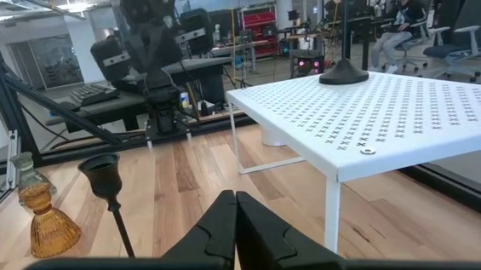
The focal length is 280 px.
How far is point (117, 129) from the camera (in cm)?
104.8
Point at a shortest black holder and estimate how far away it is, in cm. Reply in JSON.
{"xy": [346, 75], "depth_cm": 38.6}
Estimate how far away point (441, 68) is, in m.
3.485
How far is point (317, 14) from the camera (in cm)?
392.0
